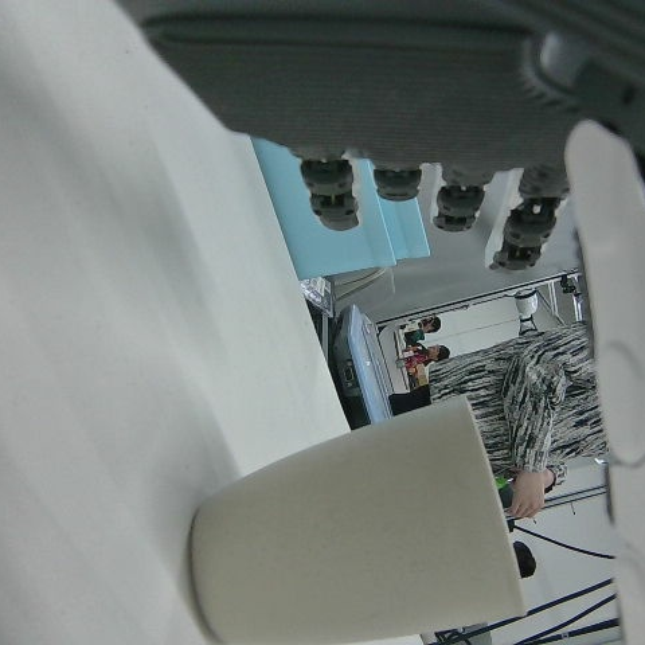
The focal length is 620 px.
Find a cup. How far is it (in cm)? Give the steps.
Pixel: (368, 552)
Endpoints: (192, 585), (500, 502)
Apparent size = √((500 - 192)² + (585 - 502)²) = 319 px
Actual size ≈ 9.9 cm
Depth = focal length × actual size / apparent size = 620 × 9.9 / 319 = 19.2 cm
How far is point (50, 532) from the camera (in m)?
0.137
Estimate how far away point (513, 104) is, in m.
0.081
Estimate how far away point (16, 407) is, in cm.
13.6
